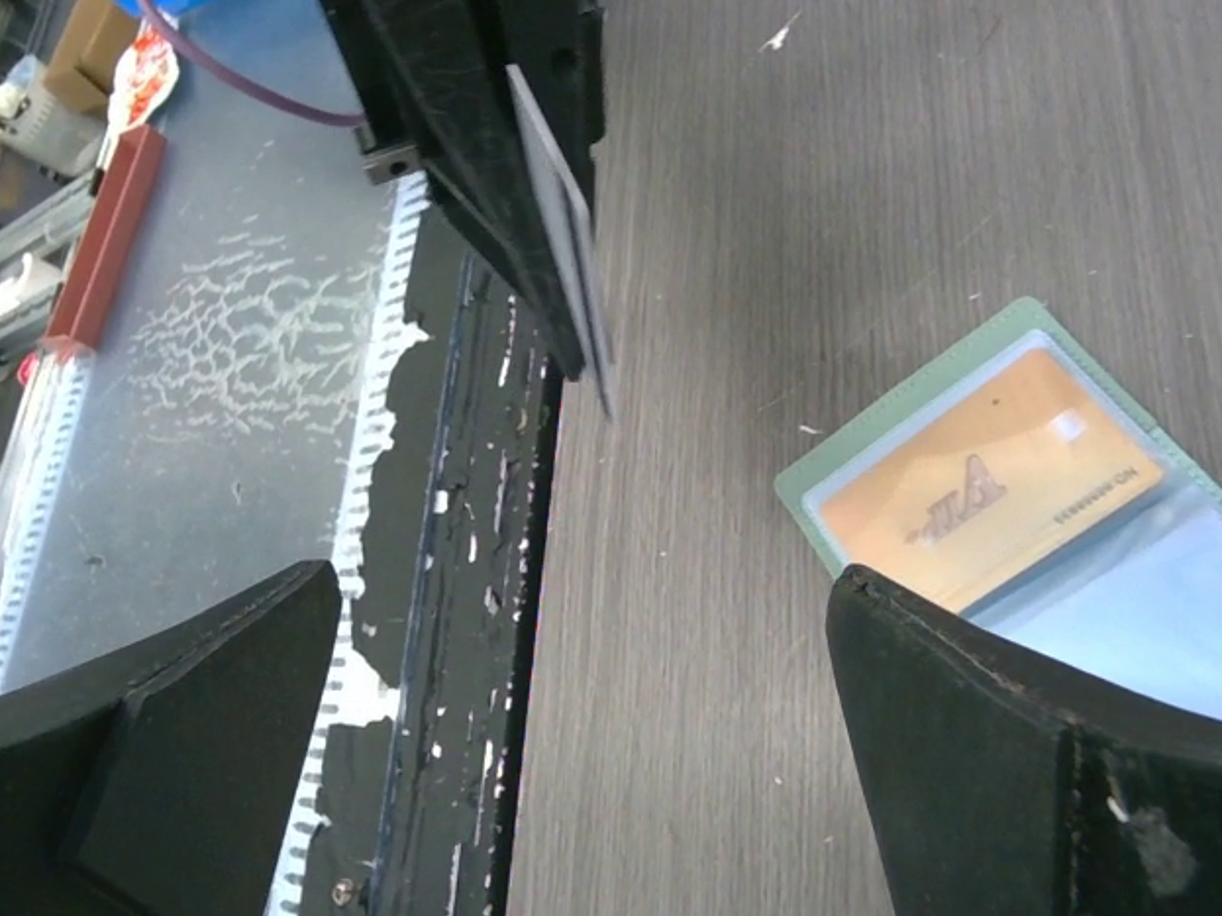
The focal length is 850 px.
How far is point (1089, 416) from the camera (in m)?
0.25
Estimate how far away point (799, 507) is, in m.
0.30
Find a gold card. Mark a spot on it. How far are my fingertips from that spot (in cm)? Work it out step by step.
Where the fingertips would meet: at (574, 584), depth ≈ 14.9 cm
Gold card: at (1026, 465), depth ≈ 25.3 cm
Forward = object depth − fingertip depth = 25.3 − 14.9 = 10.4 cm
Right of the fingertips ≈ 13.3 cm
Down from the fingertips ≈ -2.3 cm
Total distance = √(forward² + right² + down²) = √(10.4² + 13.3² + (-2.3)²) = 17.0 cm
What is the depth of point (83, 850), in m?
0.08
